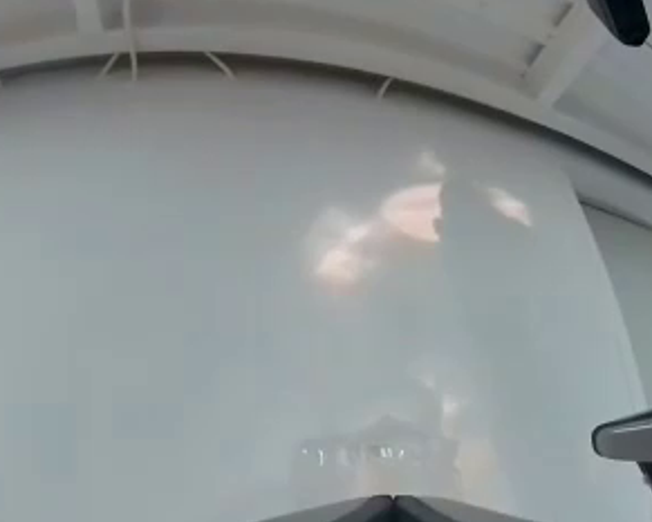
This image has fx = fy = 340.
From the viewpoint of this photo, the spot at pixel (632, 209) is 163.1 centimetres away.
In camera coordinates, the spot at pixel (552, 247) has a depth of 111.2 centimetres.
Seen from the camera, the spot at pixel (496, 164) lies further off than the spot at pixel (565, 440) by about 59.7 centimetres.
Between the spot at pixel (637, 491) and the spot at pixel (581, 299), the lens is nearest to the spot at pixel (637, 491).
Looking through the camera, the spot at pixel (263, 108) is about 124.4 centimetres away.
distance from the spot at pixel (496, 164) to the spot at pixel (565, 440) is roughly 109.9 centimetres
